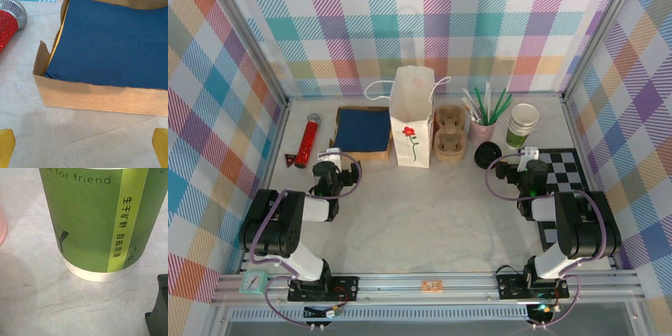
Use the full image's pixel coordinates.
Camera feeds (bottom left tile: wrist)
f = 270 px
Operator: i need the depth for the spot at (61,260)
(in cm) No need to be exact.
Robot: 21 centimeters.
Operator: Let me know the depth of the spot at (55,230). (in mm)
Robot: 182 millimeters.
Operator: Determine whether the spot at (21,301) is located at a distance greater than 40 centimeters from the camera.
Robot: No.
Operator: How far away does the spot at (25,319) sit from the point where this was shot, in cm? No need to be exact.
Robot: 18 centimeters.
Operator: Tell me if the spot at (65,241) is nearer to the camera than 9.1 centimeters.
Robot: No.
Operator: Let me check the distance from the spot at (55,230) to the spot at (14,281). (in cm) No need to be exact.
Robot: 5 centimeters.
